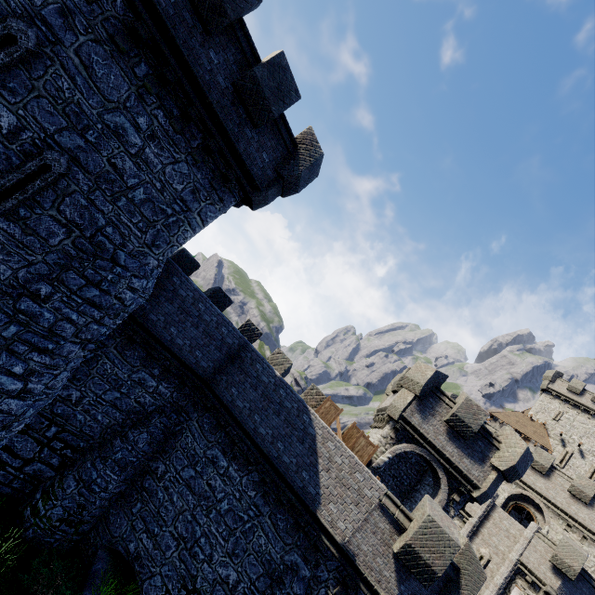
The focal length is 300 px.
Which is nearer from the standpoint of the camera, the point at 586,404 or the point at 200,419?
the point at 200,419

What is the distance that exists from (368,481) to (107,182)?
44.7 ft

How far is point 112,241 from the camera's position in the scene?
9023 mm

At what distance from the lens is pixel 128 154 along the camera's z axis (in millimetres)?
8492

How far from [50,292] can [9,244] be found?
4.88 ft

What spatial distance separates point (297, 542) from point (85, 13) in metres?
17.5

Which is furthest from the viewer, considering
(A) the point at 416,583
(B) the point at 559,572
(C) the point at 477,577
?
(B) the point at 559,572

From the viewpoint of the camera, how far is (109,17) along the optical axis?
7.30 m

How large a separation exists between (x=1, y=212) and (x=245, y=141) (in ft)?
22.3

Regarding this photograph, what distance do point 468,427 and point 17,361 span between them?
18.6 m

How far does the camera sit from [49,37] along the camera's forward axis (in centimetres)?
688

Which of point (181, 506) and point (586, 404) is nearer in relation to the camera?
point (181, 506)

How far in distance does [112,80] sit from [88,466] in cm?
1348

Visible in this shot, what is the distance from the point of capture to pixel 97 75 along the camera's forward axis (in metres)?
7.55

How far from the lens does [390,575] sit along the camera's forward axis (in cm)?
1055

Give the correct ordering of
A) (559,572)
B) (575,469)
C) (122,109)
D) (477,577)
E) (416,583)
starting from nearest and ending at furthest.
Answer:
(122,109)
(416,583)
(477,577)
(559,572)
(575,469)

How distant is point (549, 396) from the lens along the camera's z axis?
4084 centimetres

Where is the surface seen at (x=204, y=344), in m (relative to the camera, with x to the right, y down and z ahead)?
(-4.16, 2.09, 13.26)

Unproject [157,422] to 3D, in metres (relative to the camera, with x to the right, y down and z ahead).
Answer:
(-6.15, 5.50, 13.08)

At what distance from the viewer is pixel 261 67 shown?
28.5 feet

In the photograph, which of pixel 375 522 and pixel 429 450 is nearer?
pixel 375 522

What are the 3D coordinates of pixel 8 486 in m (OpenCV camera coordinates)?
(-11.13, 7.29, 11.47)

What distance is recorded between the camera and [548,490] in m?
26.0
